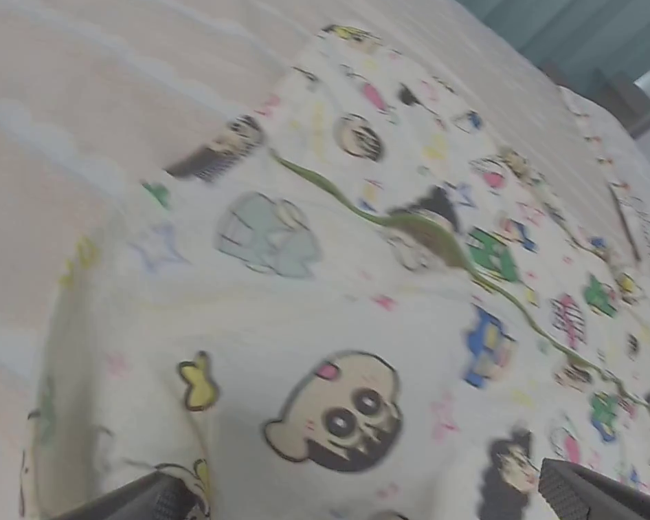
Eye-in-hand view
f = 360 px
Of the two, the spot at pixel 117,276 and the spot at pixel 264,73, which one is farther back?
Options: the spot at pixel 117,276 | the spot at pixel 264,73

the spot at pixel 264,73

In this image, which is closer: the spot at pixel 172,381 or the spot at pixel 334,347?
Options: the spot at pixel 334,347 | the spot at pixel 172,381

the spot at pixel 172,381

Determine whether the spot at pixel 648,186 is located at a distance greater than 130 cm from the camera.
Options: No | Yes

No

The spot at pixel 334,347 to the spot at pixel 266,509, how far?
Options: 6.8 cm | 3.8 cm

6.8 cm

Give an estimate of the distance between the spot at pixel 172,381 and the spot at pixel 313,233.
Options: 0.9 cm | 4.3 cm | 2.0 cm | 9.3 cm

9.3 cm

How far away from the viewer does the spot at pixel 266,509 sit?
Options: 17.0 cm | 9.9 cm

9.9 cm

